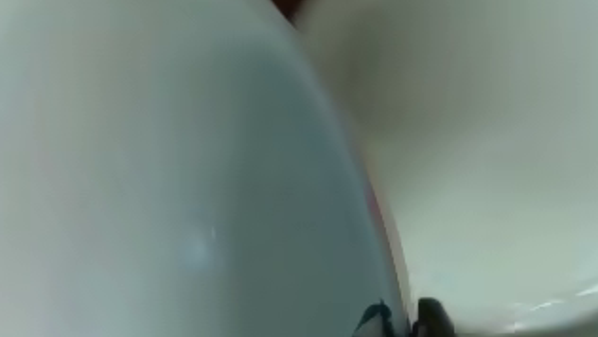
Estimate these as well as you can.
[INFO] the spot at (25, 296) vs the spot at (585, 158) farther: the spot at (585, 158)
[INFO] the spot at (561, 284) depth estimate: 23.0 cm
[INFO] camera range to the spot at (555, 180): 23.4 cm
